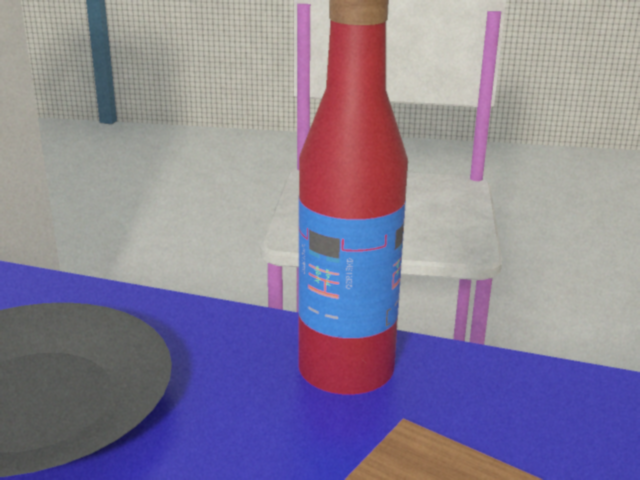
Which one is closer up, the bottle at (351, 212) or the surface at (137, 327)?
the bottle at (351, 212)
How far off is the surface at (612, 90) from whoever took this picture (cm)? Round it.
319 centimetres
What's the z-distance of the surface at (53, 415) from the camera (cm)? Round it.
47 centimetres
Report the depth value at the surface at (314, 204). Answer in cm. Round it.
45 centimetres
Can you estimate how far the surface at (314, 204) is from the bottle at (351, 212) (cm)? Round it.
2 centimetres
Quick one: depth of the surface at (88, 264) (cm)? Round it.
240 centimetres
